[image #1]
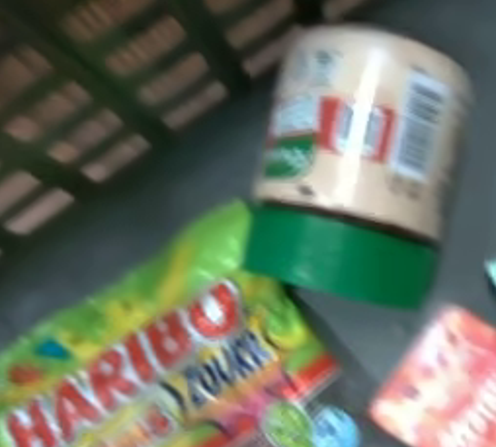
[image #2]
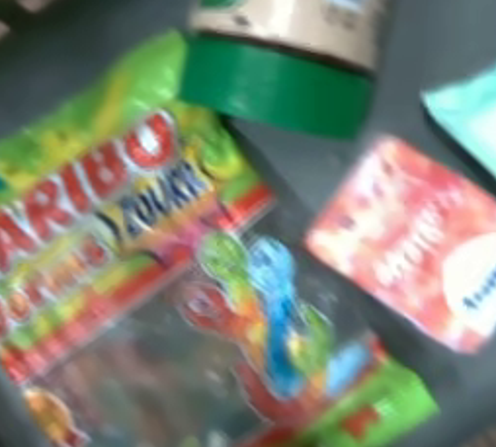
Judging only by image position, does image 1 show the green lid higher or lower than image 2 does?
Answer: lower
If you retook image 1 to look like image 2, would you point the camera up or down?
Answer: down
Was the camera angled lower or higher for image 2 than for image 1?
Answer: lower
